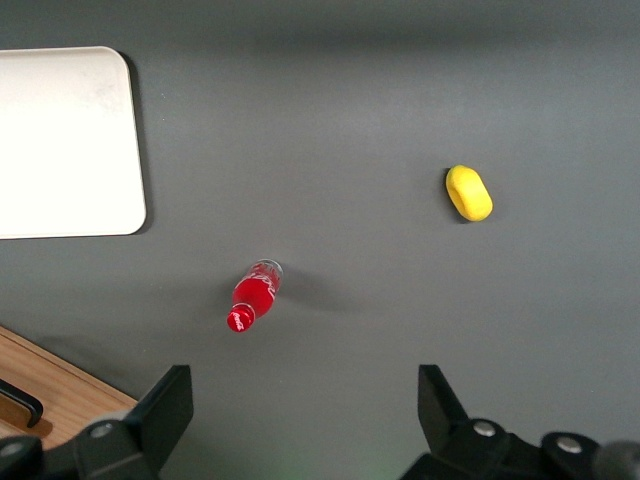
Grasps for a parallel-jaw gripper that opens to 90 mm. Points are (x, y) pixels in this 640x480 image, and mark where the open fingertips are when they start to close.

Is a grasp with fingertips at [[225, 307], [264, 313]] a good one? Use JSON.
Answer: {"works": true}

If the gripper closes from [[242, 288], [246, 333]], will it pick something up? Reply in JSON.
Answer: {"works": true}

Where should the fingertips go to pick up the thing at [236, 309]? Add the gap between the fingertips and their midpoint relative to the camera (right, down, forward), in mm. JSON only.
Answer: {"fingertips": [[225, 301], [263, 321]], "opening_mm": 50, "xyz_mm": [-93, 83, 450]}

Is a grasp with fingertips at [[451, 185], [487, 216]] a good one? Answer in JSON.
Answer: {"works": false, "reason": "finger_hits_object"}

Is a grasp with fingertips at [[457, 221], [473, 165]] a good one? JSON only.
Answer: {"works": true}

